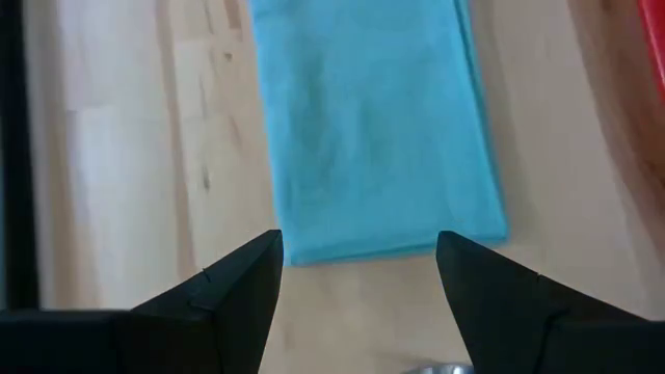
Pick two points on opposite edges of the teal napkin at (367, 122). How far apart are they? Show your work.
Actual size ~ 12.5 cm
Edges: (267, 135), (484, 108)
Size in the image = sqrt((484 - 267)**2 + (135 - 108)**2) = 219 px
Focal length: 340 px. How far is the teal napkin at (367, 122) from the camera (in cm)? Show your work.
Depth = focal length * actual size / size in the image = 340 * 12.5 / 219 = 19.4 cm
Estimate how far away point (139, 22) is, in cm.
22.4
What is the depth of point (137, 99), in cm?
21.8
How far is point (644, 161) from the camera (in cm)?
18.1
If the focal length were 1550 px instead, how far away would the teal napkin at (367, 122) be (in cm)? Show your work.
Depth = focal length * actual size / size in the image = 1550 * 12.5 / 219 = 88.5 cm
